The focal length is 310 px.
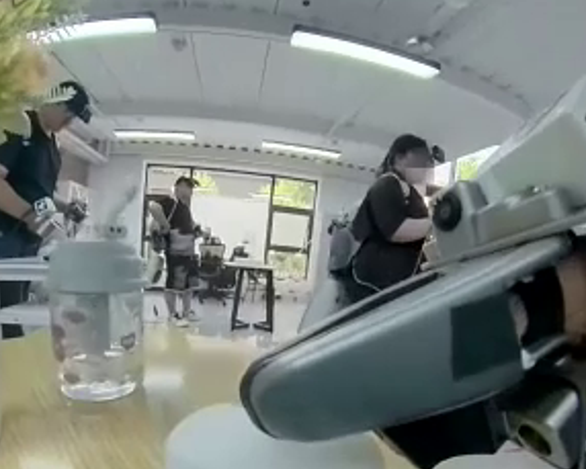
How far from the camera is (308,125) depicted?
15.363 ft

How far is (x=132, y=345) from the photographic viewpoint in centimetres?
26.9

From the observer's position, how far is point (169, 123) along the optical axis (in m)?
4.684

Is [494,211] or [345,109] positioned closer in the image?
[494,211]

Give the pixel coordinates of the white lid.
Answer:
(259, 451)

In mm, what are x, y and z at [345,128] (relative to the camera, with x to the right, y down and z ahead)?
(770, -1618, 4771)

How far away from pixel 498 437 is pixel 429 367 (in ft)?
0.256

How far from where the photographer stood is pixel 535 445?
0.277 ft

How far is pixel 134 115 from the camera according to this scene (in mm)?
4295

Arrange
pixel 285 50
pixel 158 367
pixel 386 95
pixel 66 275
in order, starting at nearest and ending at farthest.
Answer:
pixel 66 275
pixel 158 367
pixel 285 50
pixel 386 95

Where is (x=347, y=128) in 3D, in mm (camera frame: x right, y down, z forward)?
(802, -1622, 4777)

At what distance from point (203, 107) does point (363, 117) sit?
2226 mm

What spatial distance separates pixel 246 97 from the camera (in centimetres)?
420.0

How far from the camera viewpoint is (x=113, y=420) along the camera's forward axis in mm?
200

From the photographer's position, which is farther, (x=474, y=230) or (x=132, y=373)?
(x=132, y=373)

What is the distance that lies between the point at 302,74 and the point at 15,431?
13.086 feet

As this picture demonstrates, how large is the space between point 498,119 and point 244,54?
3.001 m

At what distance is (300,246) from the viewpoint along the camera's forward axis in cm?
599.1
